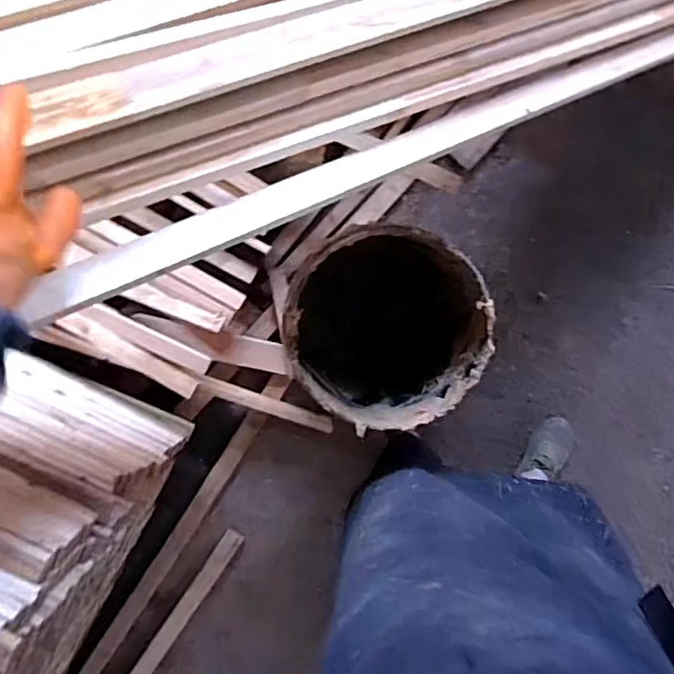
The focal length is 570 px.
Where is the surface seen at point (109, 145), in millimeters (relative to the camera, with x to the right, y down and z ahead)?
(-202, -172, 518)

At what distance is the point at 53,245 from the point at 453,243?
86.9 cm

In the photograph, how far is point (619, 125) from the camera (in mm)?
1135

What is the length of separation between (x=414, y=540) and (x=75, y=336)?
70.4 cm

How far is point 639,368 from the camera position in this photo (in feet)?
4.161

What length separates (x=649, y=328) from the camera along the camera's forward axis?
1248 millimetres

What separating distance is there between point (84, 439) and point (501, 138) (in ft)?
3.146

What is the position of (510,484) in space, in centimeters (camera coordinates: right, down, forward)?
(28.6, 23.9, 93.4)

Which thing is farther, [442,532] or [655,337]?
[655,337]

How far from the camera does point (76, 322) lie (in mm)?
1026

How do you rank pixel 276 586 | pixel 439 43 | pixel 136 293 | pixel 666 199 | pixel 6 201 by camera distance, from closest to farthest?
pixel 6 201
pixel 439 43
pixel 136 293
pixel 666 199
pixel 276 586

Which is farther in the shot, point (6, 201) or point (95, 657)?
point (95, 657)

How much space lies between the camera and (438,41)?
2.131 ft

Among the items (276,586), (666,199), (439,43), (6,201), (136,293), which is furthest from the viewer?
(276,586)

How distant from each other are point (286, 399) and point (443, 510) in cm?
60.6

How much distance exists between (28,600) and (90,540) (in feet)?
0.451

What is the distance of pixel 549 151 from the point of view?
3.786ft

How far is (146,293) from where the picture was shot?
3.570ft

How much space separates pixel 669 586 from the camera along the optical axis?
1.305 meters

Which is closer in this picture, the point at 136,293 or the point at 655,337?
the point at 136,293

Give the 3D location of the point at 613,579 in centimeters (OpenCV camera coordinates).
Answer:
(33.4, 29.1, 68.7)

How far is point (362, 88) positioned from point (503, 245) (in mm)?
668

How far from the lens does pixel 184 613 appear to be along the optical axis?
1351mm
